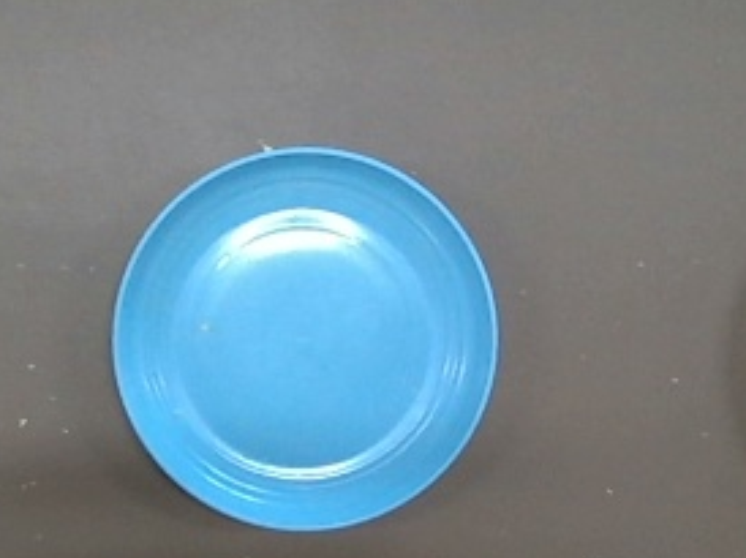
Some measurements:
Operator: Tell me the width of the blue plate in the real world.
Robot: ~19.8 centimeters
